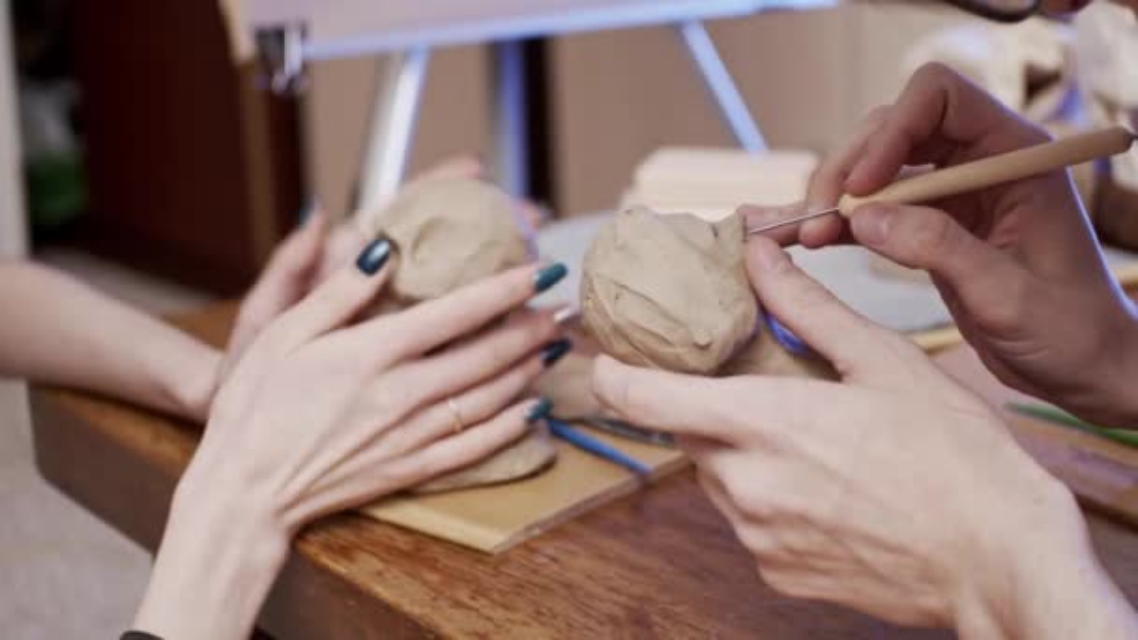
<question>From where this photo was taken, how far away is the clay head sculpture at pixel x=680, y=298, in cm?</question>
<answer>95 cm</answer>
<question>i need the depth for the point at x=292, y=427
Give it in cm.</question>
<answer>104 cm</answer>
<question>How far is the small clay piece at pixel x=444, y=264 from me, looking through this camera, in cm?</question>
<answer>109 cm</answer>
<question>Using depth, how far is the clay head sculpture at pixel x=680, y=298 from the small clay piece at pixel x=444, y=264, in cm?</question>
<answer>18 cm</answer>
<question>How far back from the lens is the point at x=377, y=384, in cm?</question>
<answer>106 cm</answer>
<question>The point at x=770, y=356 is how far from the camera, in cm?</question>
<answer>97 cm</answer>
